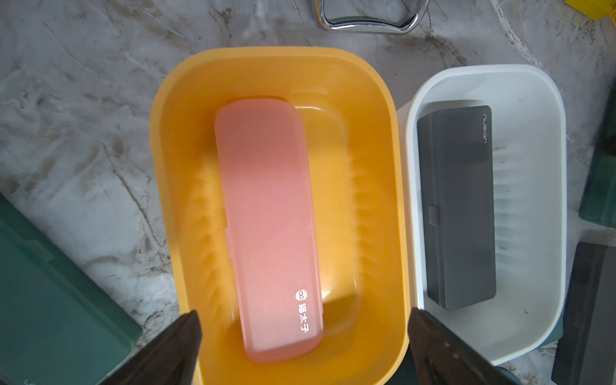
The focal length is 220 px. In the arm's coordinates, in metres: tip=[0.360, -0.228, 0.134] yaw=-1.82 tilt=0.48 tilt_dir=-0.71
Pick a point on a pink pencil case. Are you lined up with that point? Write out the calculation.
Pink pencil case: at (270, 226)
Spot straight below the gripper: (279, 257)
Error right in the image: about -0.008 m
Error up in the image: about 0.026 m
Image right, in the arm's axes = (cos(yaw), sin(yaw)) = (cos(-1.82), sin(-1.82)) = (-0.247, -0.969)
Image up, in the arm's axes = (-sin(yaw), cos(yaw)) = (0.969, -0.247)
Move = error right * image right + error up * image up = -0.008 * (-0.247, -0.969) + 0.026 * (0.969, -0.247) = (0.027, 0.001) m
Target = tip + move = (0.360, -0.228) + (0.027, 0.001) = (0.387, -0.227) m
Length of the move = sqrt(0.027^2 + 0.001^2) = 0.027 m
Lined up (within 0.02 m)? 0.027 >= 0.02, so no
